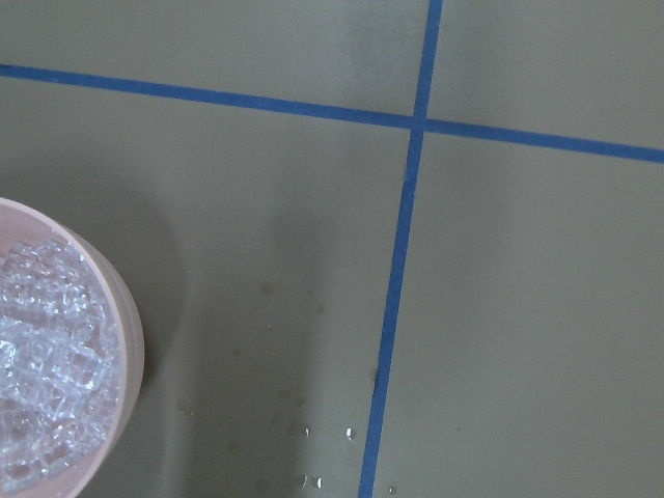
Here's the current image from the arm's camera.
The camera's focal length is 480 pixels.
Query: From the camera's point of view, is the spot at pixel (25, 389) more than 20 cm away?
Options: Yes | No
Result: Yes
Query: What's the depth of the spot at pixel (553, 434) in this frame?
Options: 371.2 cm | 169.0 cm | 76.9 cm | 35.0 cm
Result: 35.0 cm
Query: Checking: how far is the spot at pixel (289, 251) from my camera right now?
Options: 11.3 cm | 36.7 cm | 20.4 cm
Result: 36.7 cm
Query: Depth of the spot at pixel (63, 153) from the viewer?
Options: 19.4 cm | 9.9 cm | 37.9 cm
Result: 37.9 cm
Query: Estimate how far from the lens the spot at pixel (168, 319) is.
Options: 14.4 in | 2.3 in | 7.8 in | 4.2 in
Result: 14.4 in
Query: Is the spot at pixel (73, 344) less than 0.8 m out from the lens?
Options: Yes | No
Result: Yes
